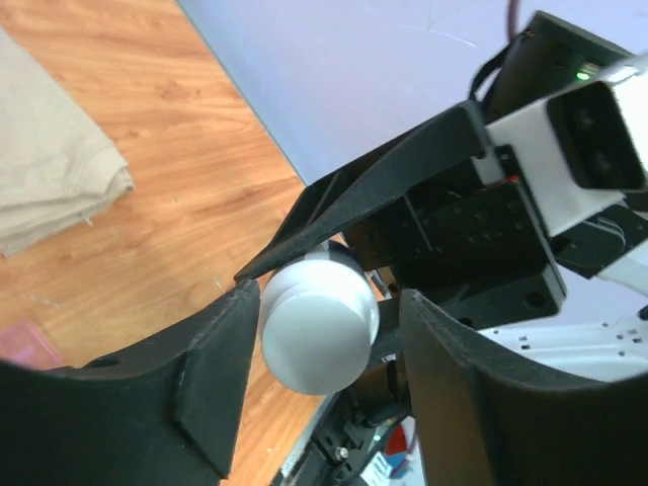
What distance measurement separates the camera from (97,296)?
0.321 metres

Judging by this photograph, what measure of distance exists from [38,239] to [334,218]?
26.2 centimetres

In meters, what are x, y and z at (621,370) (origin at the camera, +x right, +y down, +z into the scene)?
(0.274, 0.116, 0.368)

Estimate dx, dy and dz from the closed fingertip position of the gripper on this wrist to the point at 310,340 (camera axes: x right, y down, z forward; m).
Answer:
(-0.006, 0.013, -0.015)

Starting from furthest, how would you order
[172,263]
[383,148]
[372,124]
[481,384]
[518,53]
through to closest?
[372,124] > [172,263] > [518,53] > [383,148] > [481,384]

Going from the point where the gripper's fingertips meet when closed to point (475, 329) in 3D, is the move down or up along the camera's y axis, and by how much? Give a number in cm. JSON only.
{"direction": "down", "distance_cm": 1.9}

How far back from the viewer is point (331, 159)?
74.6cm

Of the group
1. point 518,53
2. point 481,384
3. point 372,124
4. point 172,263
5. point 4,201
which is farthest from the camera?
point 372,124

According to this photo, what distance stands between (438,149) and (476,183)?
32mm

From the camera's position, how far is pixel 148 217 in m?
0.398

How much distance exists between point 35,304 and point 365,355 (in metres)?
0.270

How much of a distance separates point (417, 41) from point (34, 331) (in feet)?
2.061

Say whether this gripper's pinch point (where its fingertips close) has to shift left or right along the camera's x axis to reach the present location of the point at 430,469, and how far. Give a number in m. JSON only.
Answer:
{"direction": "right", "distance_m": 0.026}

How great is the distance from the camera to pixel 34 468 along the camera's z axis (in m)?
0.043

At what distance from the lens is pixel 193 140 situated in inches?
20.24

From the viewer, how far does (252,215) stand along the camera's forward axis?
52.9 cm

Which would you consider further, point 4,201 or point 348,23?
point 348,23

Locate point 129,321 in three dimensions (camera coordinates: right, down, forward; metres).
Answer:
(-0.169, 0.063, 0.330)

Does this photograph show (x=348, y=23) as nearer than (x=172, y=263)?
No

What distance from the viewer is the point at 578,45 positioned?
19.2 cm

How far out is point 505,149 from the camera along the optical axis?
176mm

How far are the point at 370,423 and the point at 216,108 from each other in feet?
1.588

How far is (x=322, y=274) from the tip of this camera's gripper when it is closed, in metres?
0.009

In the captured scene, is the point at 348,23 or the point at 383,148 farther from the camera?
the point at 348,23

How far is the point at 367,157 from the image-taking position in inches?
7.60

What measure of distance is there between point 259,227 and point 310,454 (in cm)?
27.9

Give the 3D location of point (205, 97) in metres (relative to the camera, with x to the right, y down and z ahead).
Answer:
(-0.185, -0.220, 0.583)
